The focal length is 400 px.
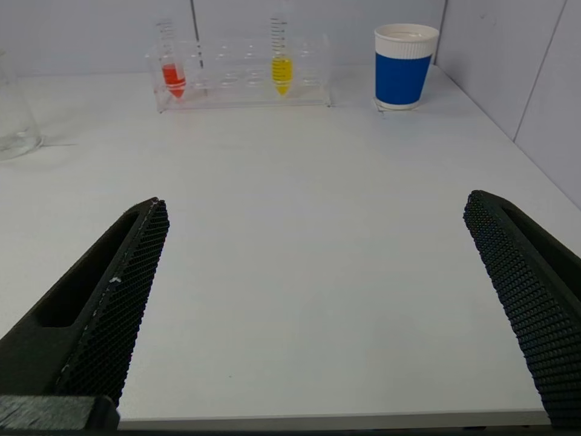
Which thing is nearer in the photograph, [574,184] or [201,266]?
[201,266]

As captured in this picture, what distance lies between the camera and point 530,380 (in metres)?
0.217

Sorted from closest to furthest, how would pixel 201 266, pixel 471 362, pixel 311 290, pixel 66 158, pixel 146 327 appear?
pixel 471 362 < pixel 146 327 < pixel 311 290 < pixel 201 266 < pixel 66 158

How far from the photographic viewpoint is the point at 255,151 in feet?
1.437

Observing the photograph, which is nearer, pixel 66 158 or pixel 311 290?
pixel 311 290

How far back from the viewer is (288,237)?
31.9 centimetres

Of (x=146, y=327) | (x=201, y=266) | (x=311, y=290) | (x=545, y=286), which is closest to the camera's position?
(x=545, y=286)

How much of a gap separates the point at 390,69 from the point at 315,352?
376mm

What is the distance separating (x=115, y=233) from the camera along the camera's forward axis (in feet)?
0.345

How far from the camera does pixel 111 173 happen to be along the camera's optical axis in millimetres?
407

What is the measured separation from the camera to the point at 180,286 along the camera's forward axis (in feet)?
0.919

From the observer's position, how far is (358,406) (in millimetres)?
207

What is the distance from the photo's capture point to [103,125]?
506 millimetres

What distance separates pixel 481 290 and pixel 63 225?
33.8 cm

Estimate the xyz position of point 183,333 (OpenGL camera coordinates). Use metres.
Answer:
(-0.068, -0.073, -0.247)

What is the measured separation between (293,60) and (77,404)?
1.701ft

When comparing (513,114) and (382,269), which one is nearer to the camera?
(382,269)

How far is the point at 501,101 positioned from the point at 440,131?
81 mm

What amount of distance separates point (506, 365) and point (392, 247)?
0.369 feet

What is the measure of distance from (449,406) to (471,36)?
0.511 m

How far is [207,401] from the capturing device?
8.32 inches

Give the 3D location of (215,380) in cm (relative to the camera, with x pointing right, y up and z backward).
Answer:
(-4.2, -9.2, -22.1)

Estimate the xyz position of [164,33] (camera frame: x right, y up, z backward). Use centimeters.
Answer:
(-20.4, 29.9, -63.9)
